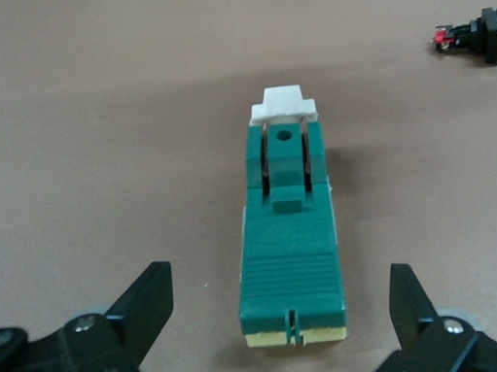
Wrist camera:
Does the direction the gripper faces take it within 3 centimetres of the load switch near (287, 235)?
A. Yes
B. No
A. Yes
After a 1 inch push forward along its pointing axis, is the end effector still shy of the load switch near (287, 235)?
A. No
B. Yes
A. No
